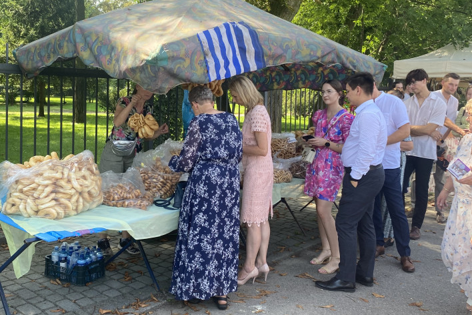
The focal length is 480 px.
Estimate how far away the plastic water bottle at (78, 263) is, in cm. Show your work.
Opposite edges: (81, 254), (81, 284)
Real size ≈ 28.9 cm
Size in the image = 284 - 254 = 30 px
Depth = focal length · real size / size in the image = 480 · 28.9 / 30 = 462.4 cm
